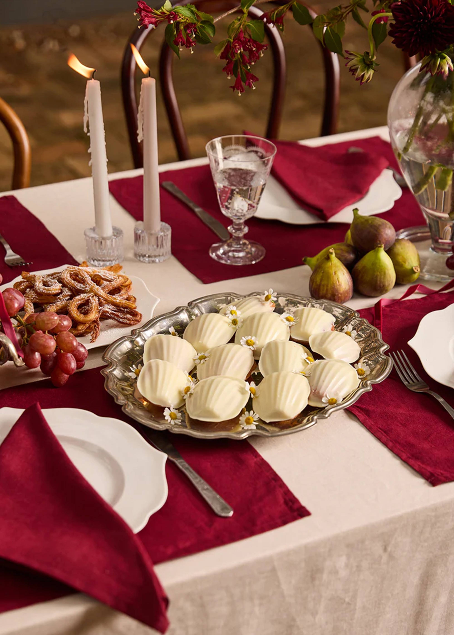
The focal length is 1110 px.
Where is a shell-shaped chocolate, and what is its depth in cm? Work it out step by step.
Pixel: (217, 399)
Edge pixels: (186, 407), (248, 390)
Apparent size = sqrt((248 - 186)**2 + (407 - 390)**2) = 64 px
Real size ~ 6.1 cm
Depth = focal length * real size / apparent size = 1110 * 6.1 / 64 = 105.8 cm
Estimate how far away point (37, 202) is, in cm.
152.6
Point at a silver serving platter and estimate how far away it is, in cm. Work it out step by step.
Pixel: (182, 315)
Edge pixels: (103, 373), (383, 353)
Apparent size = sqrt((383 - 103)**2 + (373 - 353)**2) = 281 px
Real size ~ 29.1 cm
Depth = focal length * real size / apparent size = 1110 * 29.1 / 281 = 115.0 cm
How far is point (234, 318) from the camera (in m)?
1.18
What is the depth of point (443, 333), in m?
1.21
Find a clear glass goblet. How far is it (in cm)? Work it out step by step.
Pixel: (239, 190)
Edge pixels: (236, 264), (241, 134)
Apparent size = sqrt((241 - 236)**2 + (264 - 134)**2) = 130 px
Real size ~ 16.1 cm
Depth = focal length * real size / apparent size = 1110 * 16.1 / 130 = 137.5 cm
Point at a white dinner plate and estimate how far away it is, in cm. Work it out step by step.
Pixel: (299, 216)
Edge pixels: (256, 211), (401, 195)
Apparent size = sqrt((401 - 256)**2 + (211 - 195)**2) = 146 px
Real size ~ 19.9 cm
Depth = focal length * real size / apparent size = 1110 * 19.9 / 146 = 151.3 cm
